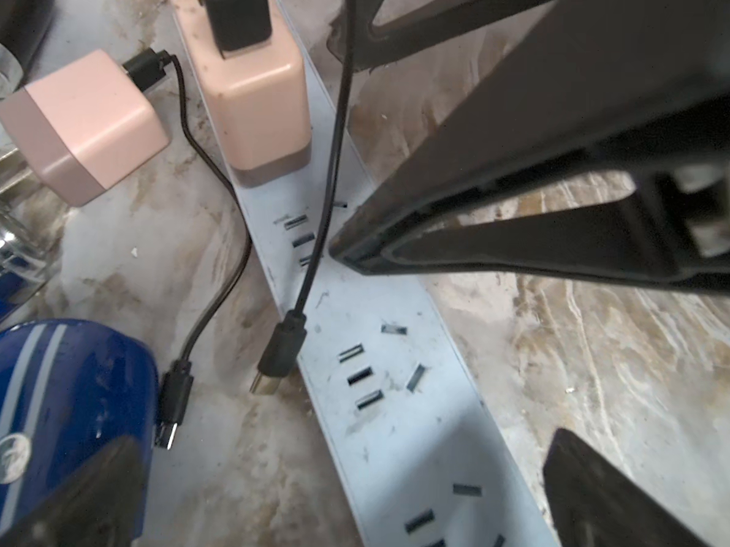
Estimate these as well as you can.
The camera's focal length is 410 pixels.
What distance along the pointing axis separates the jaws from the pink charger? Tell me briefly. 3.3 inches more.
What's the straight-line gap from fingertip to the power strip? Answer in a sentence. The fingertips are 1.1 inches from the power strip.
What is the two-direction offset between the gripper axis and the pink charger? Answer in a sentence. Move the gripper 3.7 inches to the left and 1.9 inches up.
